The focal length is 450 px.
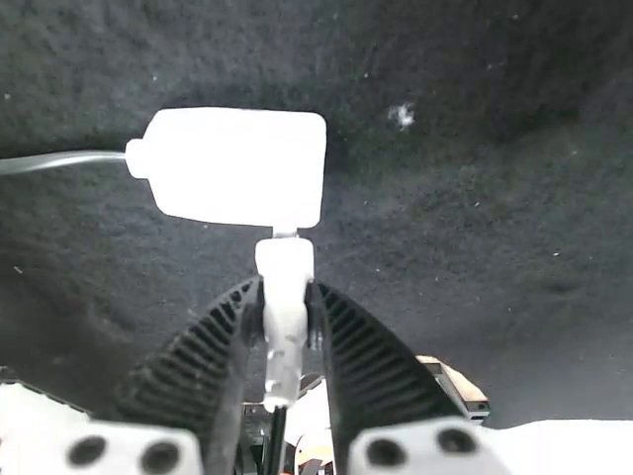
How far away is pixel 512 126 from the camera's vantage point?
0.428ft

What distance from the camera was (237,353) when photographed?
102 mm

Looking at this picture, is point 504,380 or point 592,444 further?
point 592,444

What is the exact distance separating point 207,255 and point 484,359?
15.0 cm

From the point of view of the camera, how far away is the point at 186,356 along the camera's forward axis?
9.6cm

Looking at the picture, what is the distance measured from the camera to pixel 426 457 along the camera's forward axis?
7.2 centimetres

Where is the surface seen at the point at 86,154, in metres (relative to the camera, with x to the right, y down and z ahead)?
(-0.067, -0.023, 0.135)

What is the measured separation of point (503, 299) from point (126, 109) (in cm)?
16.1

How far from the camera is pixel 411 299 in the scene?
191mm

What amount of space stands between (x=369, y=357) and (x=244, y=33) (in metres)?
0.08

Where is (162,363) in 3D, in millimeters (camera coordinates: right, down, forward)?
(-31, 27, 94)

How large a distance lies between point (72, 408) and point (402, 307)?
7.93 inches

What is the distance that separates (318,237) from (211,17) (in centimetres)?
8.1

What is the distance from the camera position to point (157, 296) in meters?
0.19

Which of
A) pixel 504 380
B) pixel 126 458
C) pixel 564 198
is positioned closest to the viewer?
pixel 126 458

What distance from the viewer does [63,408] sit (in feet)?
0.84

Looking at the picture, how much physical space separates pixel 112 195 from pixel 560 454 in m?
0.33

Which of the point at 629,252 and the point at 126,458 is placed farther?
the point at 629,252

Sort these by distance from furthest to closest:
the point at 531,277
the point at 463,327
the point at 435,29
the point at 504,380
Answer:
the point at 504,380 > the point at 463,327 > the point at 531,277 > the point at 435,29

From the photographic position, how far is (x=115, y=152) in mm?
135

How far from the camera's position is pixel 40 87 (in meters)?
0.12

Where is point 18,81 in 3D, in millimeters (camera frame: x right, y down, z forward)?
(-77, -40, 119)

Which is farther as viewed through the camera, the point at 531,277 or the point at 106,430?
the point at 531,277
